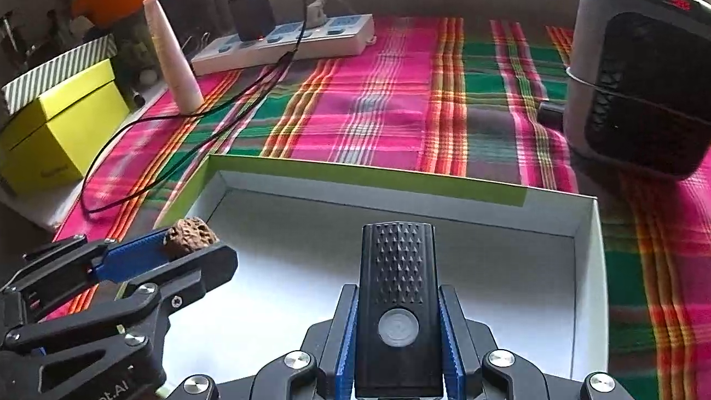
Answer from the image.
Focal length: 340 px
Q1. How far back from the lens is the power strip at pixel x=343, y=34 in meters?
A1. about 0.333m

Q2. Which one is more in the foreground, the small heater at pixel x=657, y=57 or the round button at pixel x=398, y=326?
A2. the round button

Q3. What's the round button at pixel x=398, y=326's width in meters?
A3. about 0.013m

